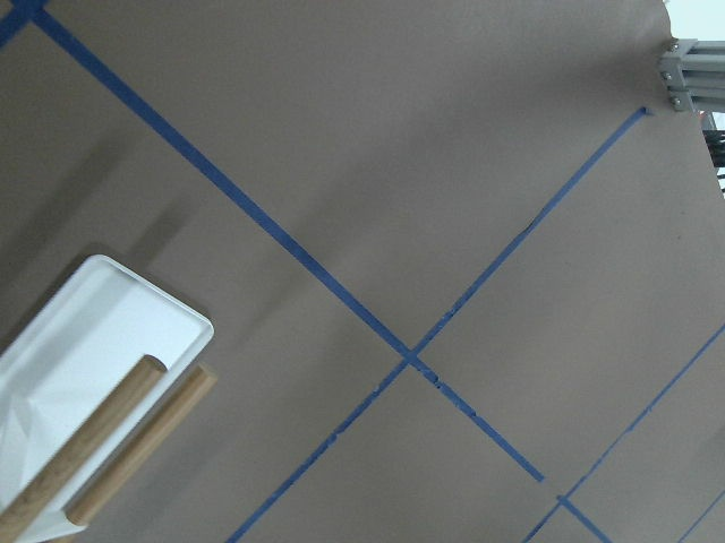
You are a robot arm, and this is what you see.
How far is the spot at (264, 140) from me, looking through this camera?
38.3 centimetres.
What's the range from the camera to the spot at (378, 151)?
42.4 centimetres.
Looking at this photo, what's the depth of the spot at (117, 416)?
26.5 centimetres.
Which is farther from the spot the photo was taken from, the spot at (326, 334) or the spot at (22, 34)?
The spot at (326, 334).
